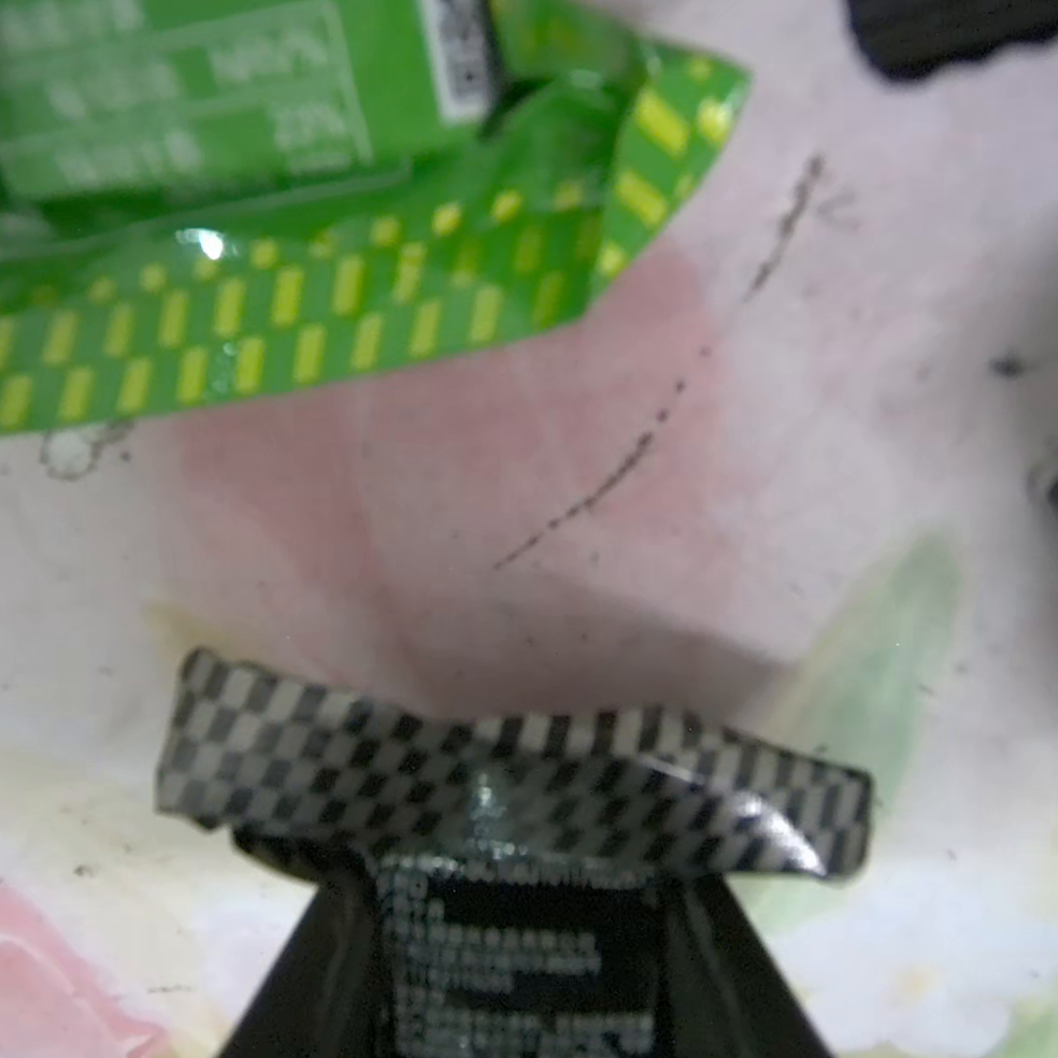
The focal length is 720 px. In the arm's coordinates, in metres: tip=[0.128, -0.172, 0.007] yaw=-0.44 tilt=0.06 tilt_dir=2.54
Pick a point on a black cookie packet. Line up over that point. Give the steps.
Black cookie packet: pixel (524, 954)
Where the gripper would land: (521, 861)
Error right in the image ~ 0.001 m
Error up in the image ~ 0.013 m (as if seen from straight overhead; perspective puts the point's pixel below the landing spot)
Image right, in the arm's axes = (cos(yaw), sin(yaw)) = (cos(-0.44), sin(-0.44)) = (0.905, -0.426)
Image up, in the arm's axes = (-sin(yaw), cos(yaw)) = (0.426, 0.905)
Move = error right * image right + error up * image up = 0.001 * (0.905, -0.426) + 0.013 * (0.426, 0.905) = (0.006, 0.011) m
New position = tip + move = (0.128, -0.172) + (0.006, 0.011) = (0.134, -0.161) m
Distance to move = sqrt(0.006**2 + 0.011**2) = 0.013 m
Lined up already (within 0.02 m)? 0.013 < 0.02, so yes
